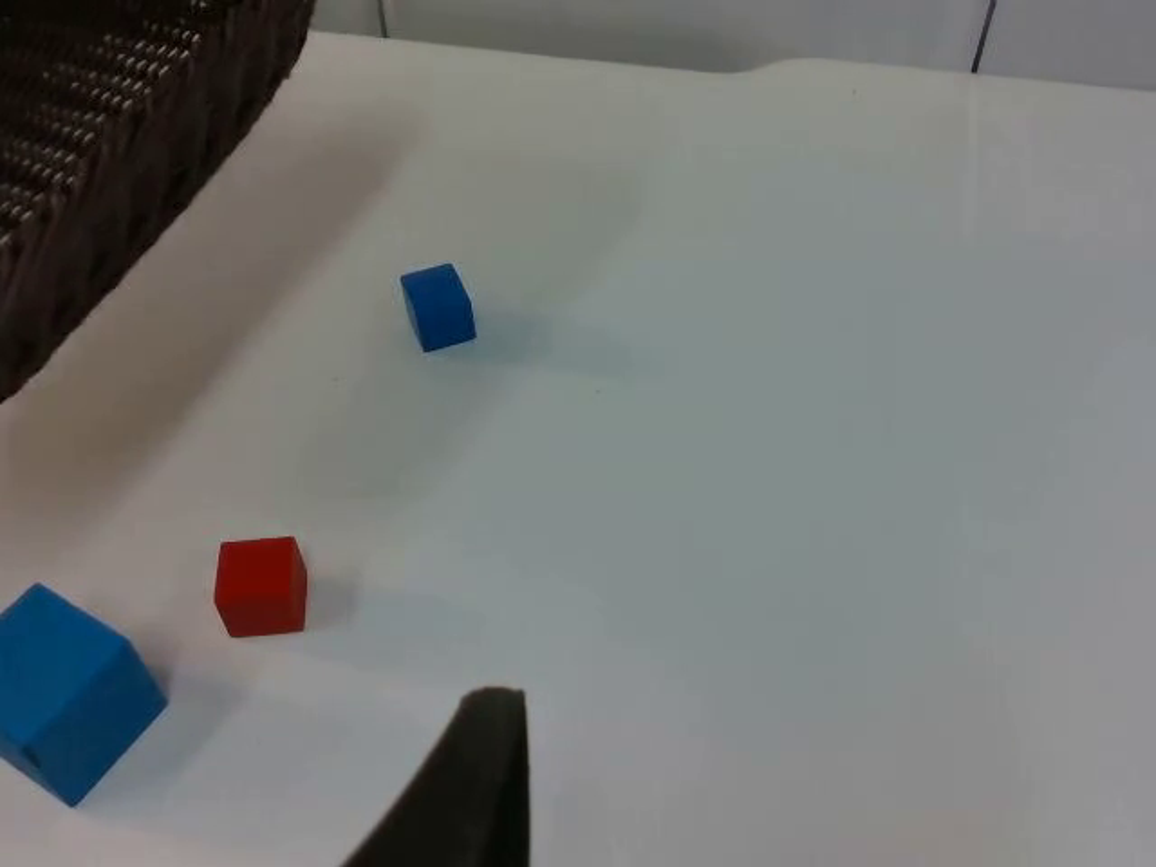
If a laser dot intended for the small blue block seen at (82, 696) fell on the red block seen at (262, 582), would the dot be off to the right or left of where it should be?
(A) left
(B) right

(B) right

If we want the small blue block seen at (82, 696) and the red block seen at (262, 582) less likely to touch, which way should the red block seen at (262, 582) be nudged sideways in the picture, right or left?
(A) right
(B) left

(A) right

